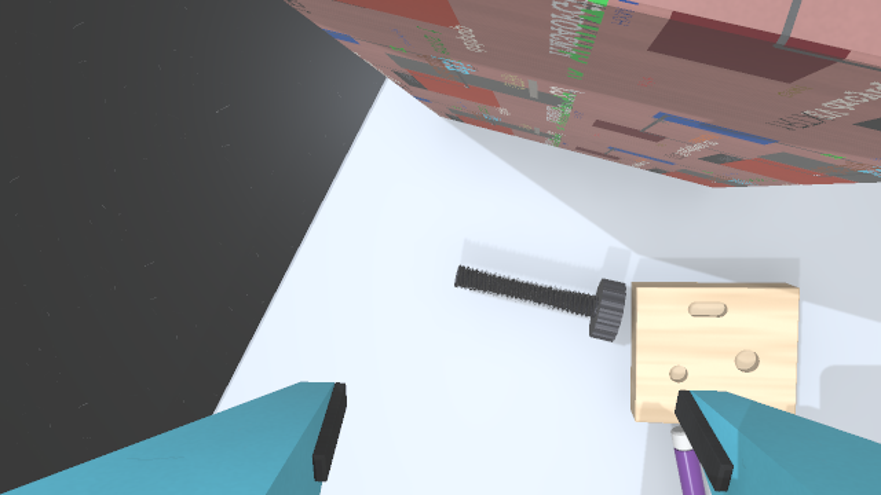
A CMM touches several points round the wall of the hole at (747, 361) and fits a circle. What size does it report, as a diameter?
11 millimeters
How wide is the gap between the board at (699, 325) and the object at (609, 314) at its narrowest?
5 millimeters
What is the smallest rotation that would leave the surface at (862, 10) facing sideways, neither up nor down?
90 degrees
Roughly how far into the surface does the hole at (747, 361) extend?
5 millimeters
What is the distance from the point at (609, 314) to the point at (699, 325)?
44 millimeters
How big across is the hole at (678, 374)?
8 millimeters
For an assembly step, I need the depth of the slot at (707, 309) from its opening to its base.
5 millimeters
